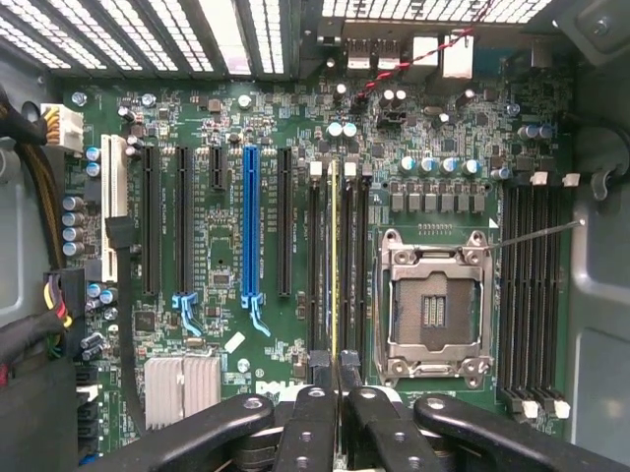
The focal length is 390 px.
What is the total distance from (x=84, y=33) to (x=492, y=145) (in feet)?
0.782

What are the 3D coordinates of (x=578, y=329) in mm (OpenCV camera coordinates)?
(171, 58, 248)

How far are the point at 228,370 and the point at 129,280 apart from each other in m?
0.083

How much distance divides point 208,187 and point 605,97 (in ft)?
0.807

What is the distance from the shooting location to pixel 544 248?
25.1 cm

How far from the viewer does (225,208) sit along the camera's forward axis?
0.244 m

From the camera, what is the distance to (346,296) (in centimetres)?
24.6

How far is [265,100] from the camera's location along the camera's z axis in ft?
0.794

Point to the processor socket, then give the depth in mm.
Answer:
(432, 305), 249 mm

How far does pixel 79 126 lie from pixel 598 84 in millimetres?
317

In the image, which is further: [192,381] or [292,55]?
[192,381]

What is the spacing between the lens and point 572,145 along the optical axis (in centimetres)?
25.4

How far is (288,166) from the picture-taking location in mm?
236

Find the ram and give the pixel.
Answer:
(335, 257)

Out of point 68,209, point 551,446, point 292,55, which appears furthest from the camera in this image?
point 68,209

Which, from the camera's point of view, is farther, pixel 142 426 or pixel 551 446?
pixel 142 426

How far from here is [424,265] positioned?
9.61 inches

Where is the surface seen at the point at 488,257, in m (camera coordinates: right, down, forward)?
(0.113, 0.011, 0.250)

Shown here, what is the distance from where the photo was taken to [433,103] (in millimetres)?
247
